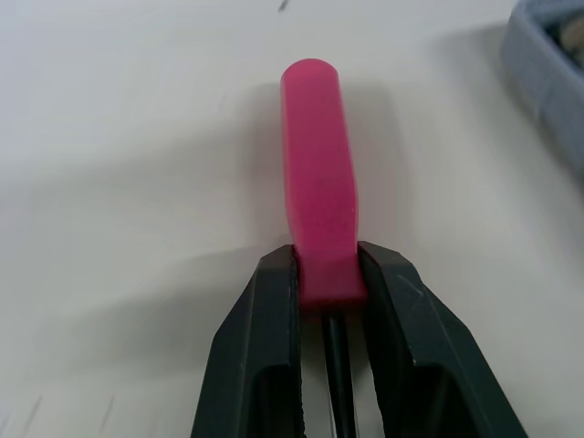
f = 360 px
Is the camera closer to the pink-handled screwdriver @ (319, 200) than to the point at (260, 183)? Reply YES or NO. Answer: YES
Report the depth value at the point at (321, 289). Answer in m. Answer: It's roughly 0.082 meters from the lens.
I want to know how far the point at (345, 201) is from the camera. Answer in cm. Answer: Approximately 9.3 centimeters.
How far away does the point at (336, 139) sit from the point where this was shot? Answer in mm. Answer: It's 103 millimeters away.
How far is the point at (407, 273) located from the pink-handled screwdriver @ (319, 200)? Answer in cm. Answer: It comes to 3.0 centimeters.
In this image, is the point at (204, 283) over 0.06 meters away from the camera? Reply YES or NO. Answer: YES
